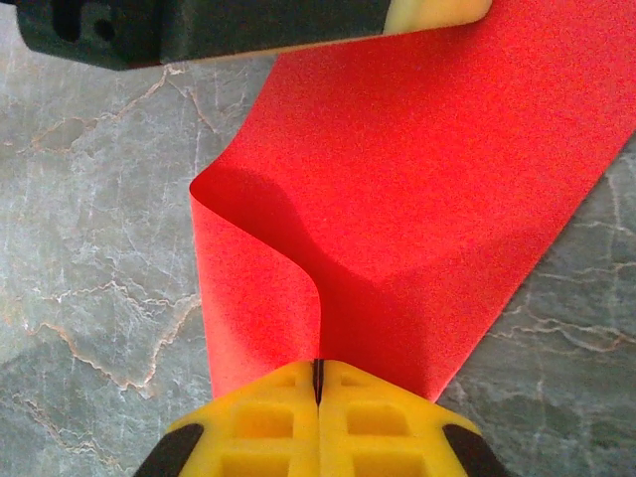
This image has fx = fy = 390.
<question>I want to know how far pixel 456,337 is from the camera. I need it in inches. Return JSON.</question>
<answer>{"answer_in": 3.3}</answer>
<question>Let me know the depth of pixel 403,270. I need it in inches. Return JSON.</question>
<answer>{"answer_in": 3.4}</answer>
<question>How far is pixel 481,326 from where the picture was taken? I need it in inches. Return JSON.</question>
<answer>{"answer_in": 3.2}</answer>
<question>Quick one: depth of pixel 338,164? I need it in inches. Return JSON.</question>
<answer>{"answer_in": 3.9}</answer>
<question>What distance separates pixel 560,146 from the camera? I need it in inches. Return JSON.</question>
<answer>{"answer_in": 2.9}</answer>
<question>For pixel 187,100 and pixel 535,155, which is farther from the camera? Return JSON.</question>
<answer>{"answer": "pixel 187,100"}</answer>
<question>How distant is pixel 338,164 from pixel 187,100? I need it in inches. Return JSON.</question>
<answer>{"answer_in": 3.1}</answer>
